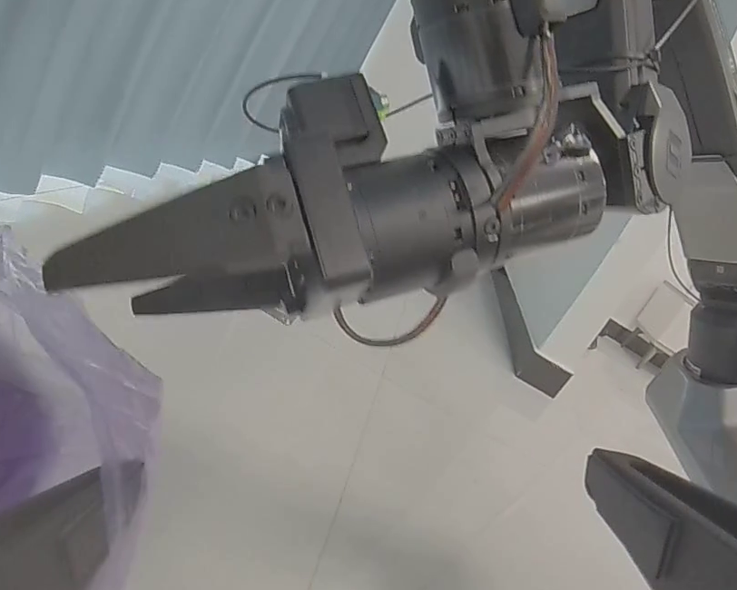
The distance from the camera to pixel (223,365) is 735 millimeters.
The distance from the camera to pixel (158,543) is 439 millimeters.
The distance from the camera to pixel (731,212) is 320 millimeters.
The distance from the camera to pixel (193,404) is 631 millimeters.
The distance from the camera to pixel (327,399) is 792 millimeters.
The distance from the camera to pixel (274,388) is 751 millimeters.
